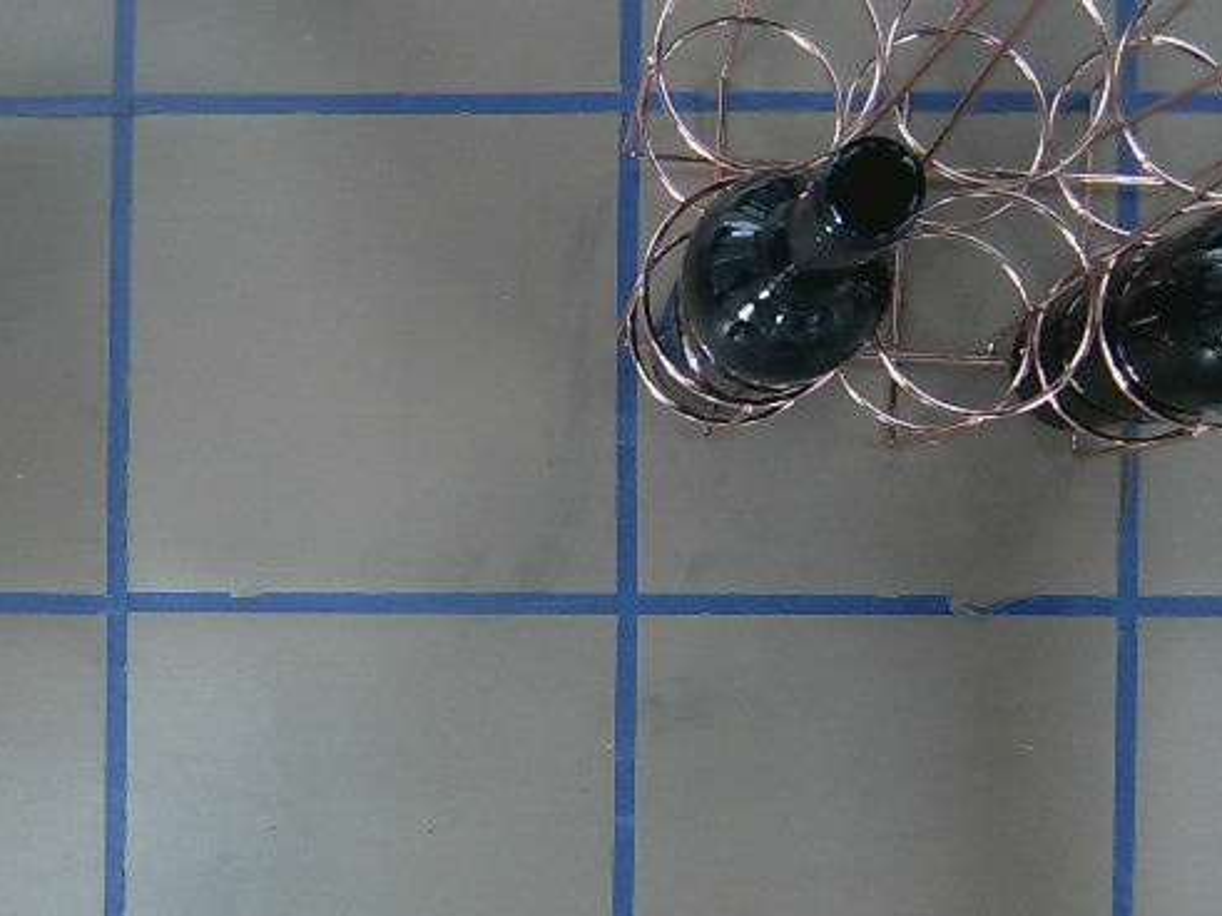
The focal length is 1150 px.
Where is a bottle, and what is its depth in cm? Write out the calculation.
Pixel: (1208, 304)
Endpoints: (1160, 239), (1198, 424)
Span in the image = √((1198 - 1160)² + (424 - 239)²) = 189 px
Actual span ≈ 6.9 cm
Depth = focal length × actual span / span in the image = 1150 × 6.9 / 189 = 42.0 cm
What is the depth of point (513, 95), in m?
0.547
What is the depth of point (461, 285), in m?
0.548
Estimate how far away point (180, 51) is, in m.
0.547
